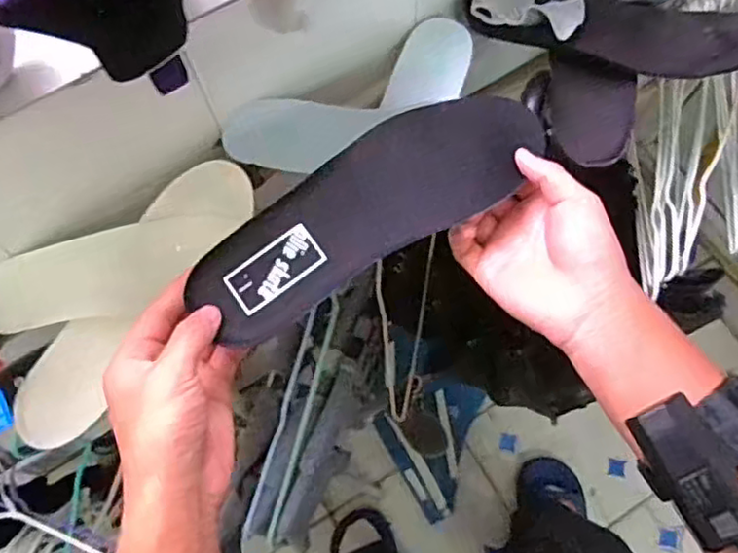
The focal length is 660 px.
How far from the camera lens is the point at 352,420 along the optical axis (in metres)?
0.834

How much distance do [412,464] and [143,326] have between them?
1010 millimetres

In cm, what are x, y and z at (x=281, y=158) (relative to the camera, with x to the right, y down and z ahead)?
(-7.8, -10.6, 57.4)

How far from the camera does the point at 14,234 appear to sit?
530 millimetres

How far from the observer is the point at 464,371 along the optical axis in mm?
1352

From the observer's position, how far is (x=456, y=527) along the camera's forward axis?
130.8cm

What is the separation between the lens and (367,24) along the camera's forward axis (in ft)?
1.843

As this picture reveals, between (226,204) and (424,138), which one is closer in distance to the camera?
(424,138)

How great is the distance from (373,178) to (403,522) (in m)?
1.015

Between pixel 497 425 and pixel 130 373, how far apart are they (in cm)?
106.0

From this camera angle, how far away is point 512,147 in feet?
1.439

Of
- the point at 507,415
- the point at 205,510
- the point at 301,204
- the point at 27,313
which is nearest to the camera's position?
the point at 205,510

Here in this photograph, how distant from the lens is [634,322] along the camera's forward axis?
39.3 cm

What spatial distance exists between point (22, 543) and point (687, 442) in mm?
642

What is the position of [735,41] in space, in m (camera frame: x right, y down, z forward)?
(0.299, -0.193, 0.521)

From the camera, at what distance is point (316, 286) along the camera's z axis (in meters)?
0.416

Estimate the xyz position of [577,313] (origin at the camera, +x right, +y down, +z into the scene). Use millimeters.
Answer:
(126, 21, 401)

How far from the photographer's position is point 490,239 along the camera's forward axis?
0.461 metres

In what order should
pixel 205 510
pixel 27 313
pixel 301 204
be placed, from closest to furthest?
pixel 205 510 < pixel 301 204 < pixel 27 313

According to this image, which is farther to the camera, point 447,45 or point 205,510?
point 447,45

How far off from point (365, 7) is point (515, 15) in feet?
0.424

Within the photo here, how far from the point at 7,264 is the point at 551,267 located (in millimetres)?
430

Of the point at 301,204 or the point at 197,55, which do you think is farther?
the point at 197,55
